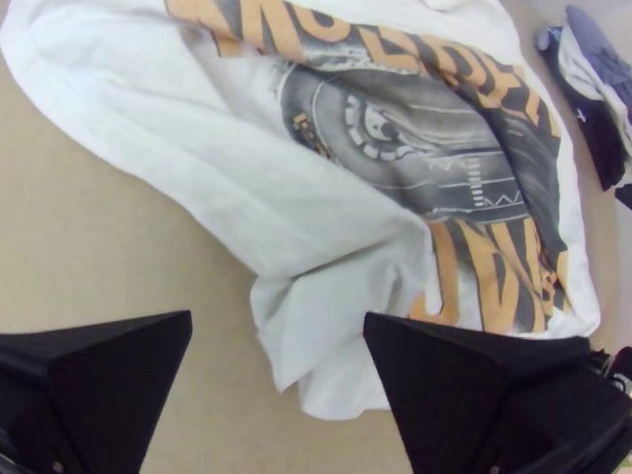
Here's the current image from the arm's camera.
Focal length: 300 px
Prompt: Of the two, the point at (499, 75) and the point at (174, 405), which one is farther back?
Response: the point at (499, 75)

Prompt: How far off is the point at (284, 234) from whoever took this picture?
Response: 18.1 cm

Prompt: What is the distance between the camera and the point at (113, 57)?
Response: 15.9 cm

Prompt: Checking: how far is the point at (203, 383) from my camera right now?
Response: 17.3 cm

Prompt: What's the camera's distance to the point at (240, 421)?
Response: 17.9 cm

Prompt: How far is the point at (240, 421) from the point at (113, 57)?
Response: 28.4 cm

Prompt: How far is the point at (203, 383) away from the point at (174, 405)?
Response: 2.9 cm

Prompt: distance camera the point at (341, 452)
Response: 20.1 cm

